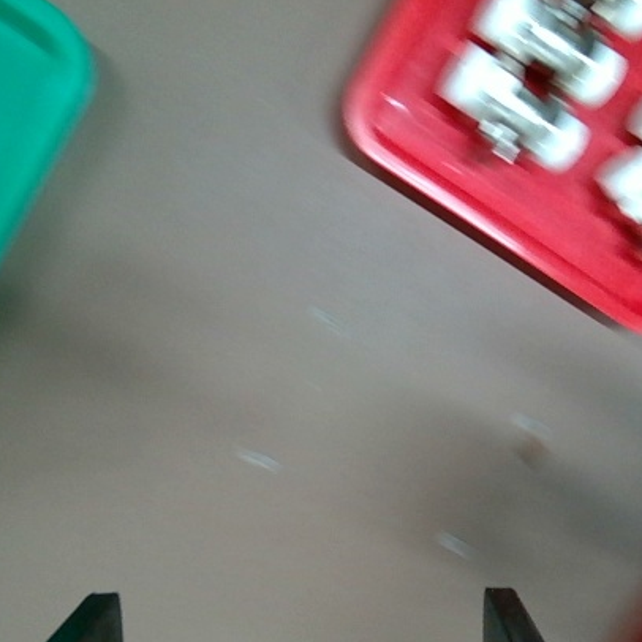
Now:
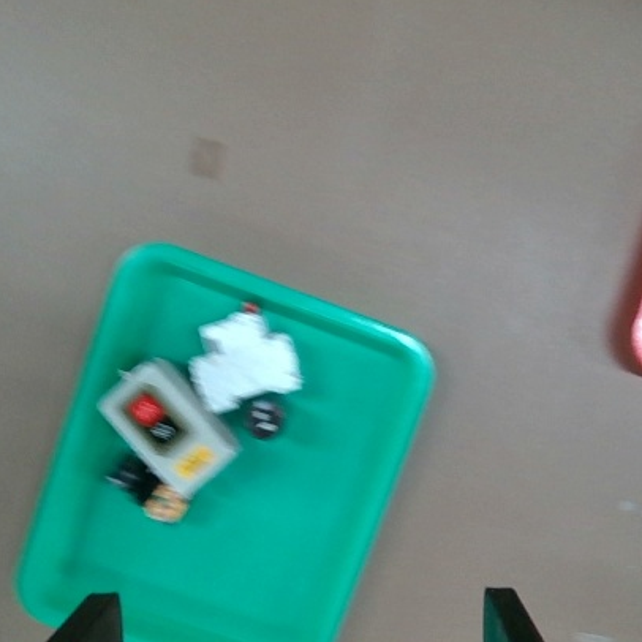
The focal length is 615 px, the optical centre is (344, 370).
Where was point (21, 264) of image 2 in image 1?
out of view
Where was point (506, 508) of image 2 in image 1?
[175, 287]
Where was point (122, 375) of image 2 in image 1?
out of view
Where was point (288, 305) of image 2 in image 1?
out of view
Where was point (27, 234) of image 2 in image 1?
out of view
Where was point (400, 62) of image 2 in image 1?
out of view
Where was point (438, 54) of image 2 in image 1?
out of view
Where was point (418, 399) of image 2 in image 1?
[62, 107]
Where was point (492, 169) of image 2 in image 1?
out of view
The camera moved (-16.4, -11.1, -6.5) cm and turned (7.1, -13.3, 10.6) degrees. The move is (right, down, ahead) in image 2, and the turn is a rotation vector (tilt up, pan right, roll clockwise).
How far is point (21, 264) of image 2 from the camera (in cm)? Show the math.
Same point in image 1: out of view, so can't triangulate
Estimated depth: about 49.9 cm
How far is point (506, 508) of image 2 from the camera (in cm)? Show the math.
Same point in image 1: (175, 287)
Lens distortion: small
With the camera's turn undone = (175, 287) rotated by (-7.1, 13.3, -10.6) degrees = (317, 383)
Shift in x = 317 - 506 = -189 px
Pixels from centre = 317 - 344 = -27 px
Depth = (focal length * move right - pixels from centre * move ahead) / shift = (615 * (-16.4) - (-27) * (-6.5)) / (-189) = (-10086 - 175.5) / (-189) = -10261.5 / (-189) = 54.3 cm
